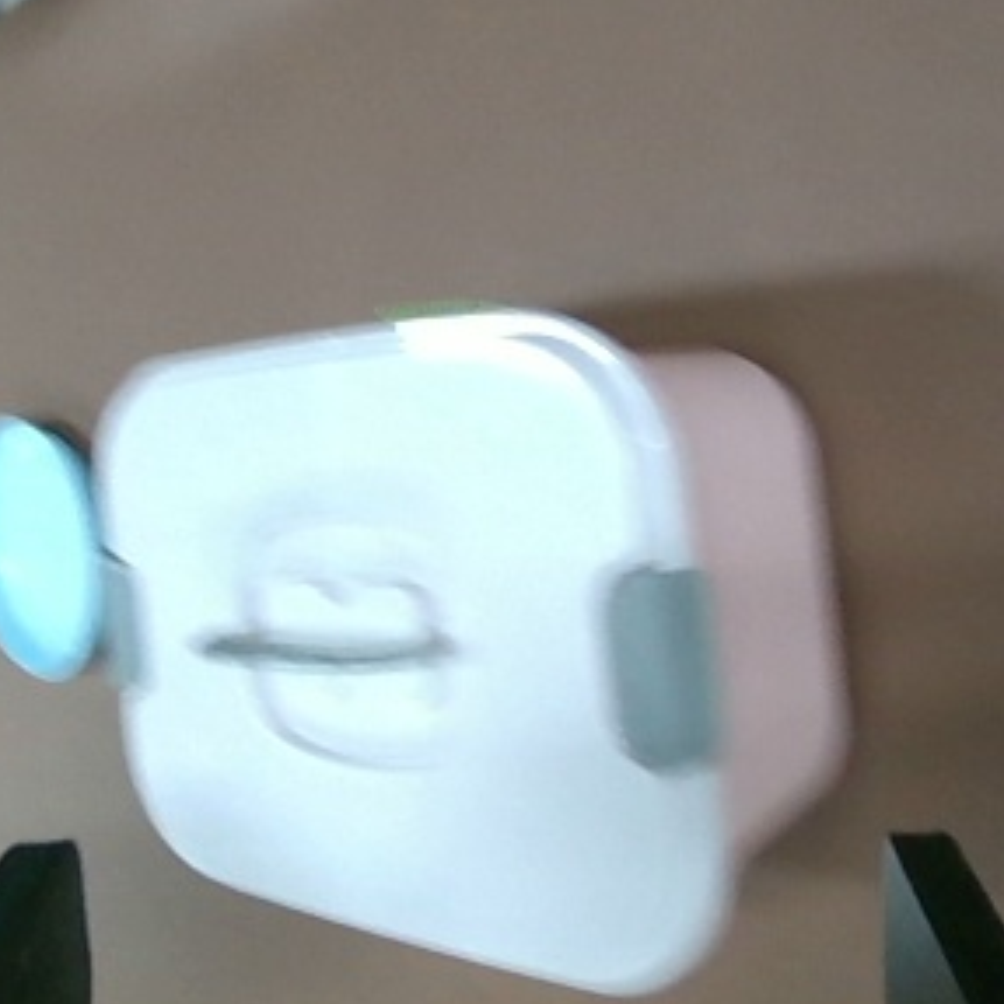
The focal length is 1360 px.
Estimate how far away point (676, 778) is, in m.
0.429
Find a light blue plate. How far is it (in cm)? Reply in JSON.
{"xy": [26, 484], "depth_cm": 94.4}
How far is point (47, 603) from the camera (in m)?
0.946
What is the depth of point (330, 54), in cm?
73.3
